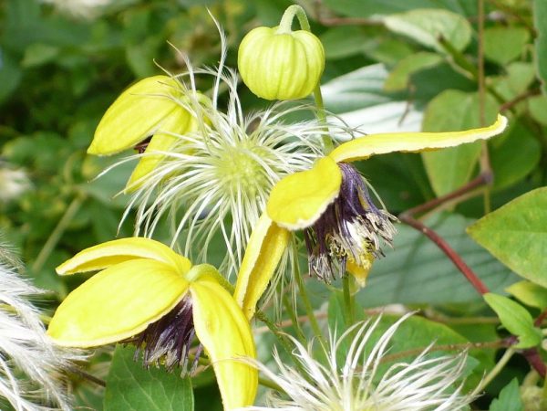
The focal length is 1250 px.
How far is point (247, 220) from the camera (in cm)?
28.2
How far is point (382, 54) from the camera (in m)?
0.404
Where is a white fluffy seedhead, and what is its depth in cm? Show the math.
Location: (223, 167)
Opposite edges: (150, 235), (278, 103)
Size in pixels = sqrt((278 - 150)^2 + (235 - 103)^2) = 184 px
Physical size: about 4.2 cm
Distance from the camera = focal length * physical size / size in pixels = 1250 * 4.2 / 184 = 28.5 cm
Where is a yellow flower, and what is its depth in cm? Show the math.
Location: (333, 212)
Opposite edges: (234, 294), (499, 115)
Size in pixels = sqrt((499 - 234)^2 + (294 - 115)^2) = 320 px
Physical size: about 6.4 cm
Distance from the camera = focal length * physical size / size in pixels = 1250 * 6.4 / 320 = 25.0 cm
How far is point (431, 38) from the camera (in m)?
0.383
